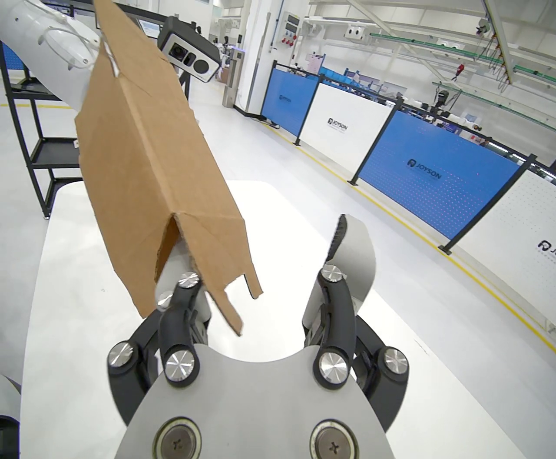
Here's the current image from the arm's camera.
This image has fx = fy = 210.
camera to the surface at (456, 423) distance pls
Answer in m. Answer in JSON. Answer: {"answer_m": 0.29}
What's the depth of the black shelf rack located at (27, 130) in this frame (m)? Answer in JSON. Answer: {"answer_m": 1.93}
Give me the range from the camera to the surface at (234, 373). Answer in m. Answer in JSON. Answer: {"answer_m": 0.06}
Tell me how far into the scene the surface at (395, 108) sits, measured from the camera. Answer in m. Answer in JSON. Answer: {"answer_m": 2.51}
Give me the depth of the surface at (323, 190). Answer in m. Answer in JSON. Answer: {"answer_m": 2.58}
how much further back is the surface at (455, 136) compared to the surface at (184, 437)
Answer in m. Answer in JSON. Answer: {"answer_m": 1.97}
Compute the depth of the surface at (24, 254) in camera coordinates. Answer in m. Answer in JSON. Answer: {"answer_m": 1.04}
Work out how far the surface at (395, 108) is from the black shelf rack located at (27, 130). Answer in m. Answer in JSON. Answer: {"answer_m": 4.11}
